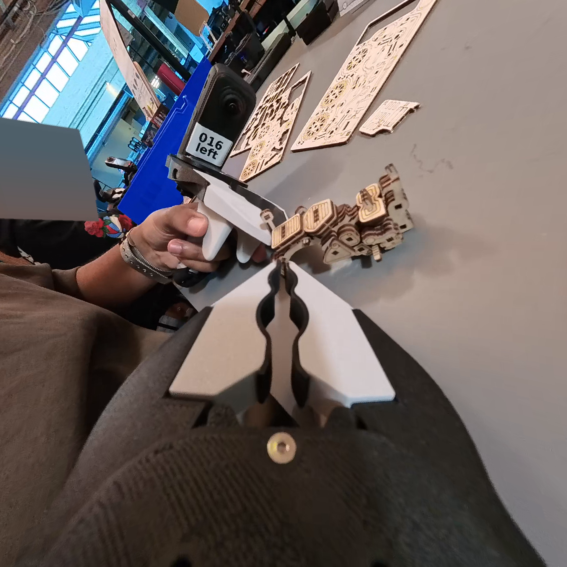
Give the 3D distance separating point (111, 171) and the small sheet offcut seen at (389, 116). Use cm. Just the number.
637
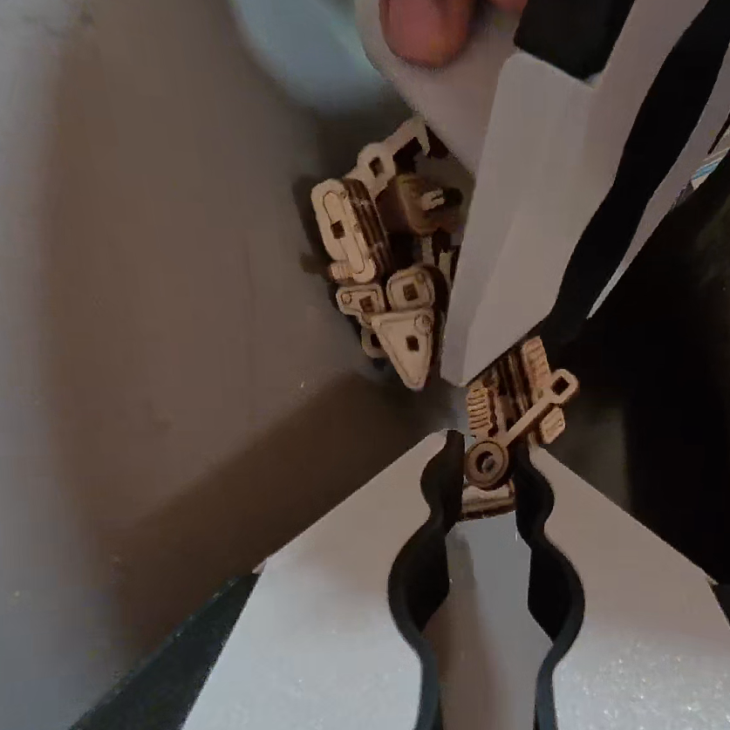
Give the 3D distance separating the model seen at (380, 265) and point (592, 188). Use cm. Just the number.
5
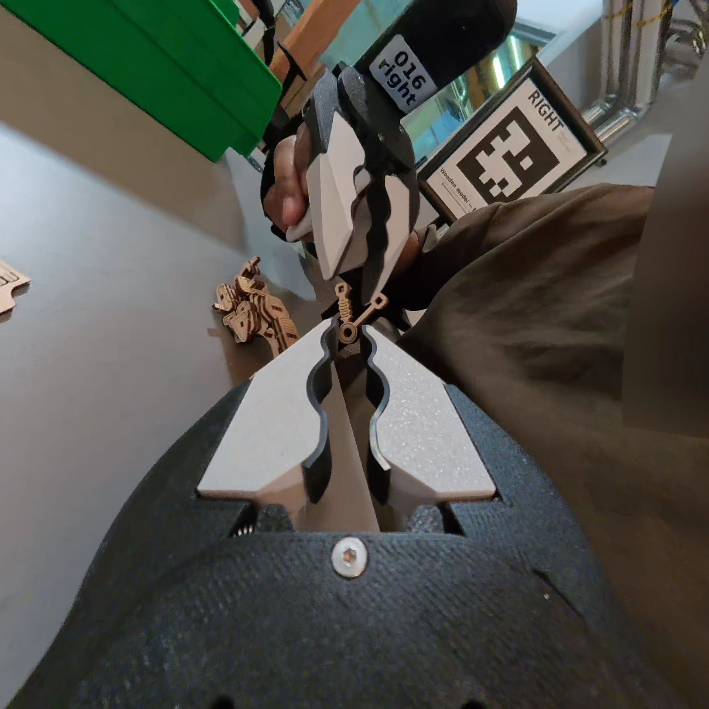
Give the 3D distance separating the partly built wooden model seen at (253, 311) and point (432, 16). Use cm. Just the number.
19
